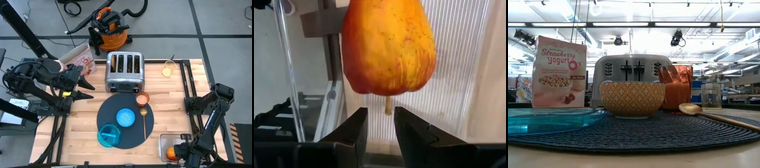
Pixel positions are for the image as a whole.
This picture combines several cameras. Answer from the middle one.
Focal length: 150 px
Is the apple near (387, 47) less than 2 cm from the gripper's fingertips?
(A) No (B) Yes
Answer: (A) No
